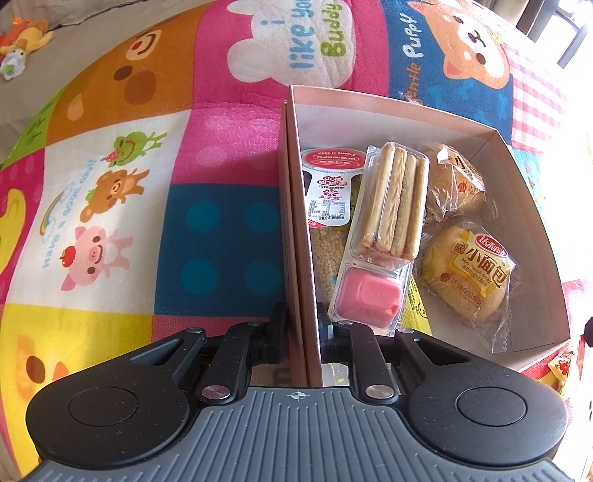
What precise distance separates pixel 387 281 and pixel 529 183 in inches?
11.95

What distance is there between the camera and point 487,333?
149 millimetres

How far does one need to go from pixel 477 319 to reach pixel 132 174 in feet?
0.906

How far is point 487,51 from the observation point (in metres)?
0.220

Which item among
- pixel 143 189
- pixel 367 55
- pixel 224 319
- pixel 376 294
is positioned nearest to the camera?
pixel 376 294

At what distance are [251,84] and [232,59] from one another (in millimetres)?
33

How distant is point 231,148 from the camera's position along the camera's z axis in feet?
0.672

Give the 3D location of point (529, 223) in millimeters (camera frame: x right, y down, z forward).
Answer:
(182, -18, 162)

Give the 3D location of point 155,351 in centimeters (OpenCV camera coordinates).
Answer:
(-4.4, 3.2, 7.3)

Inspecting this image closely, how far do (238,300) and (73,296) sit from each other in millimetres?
123

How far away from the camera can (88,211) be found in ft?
0.579

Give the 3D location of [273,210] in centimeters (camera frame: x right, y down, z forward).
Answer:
(-1.7, -2.5, 18.9)

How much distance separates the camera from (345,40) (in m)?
0.214

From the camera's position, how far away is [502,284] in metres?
0.145

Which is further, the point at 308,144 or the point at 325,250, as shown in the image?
the point at 308,144

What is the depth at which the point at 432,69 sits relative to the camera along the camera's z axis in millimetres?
229

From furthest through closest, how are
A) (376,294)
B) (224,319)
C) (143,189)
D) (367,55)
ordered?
(367,55), (143,189), (224,319), (376,294)

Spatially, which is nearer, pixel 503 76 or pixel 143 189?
pixel 143 189

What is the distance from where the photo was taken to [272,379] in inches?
5.80

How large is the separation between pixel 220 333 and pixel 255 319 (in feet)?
0.073

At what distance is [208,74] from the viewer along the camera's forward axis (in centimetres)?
21.4

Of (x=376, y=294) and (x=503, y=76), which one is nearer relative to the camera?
(x=376, y=294)

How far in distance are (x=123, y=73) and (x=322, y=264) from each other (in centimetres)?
26.9
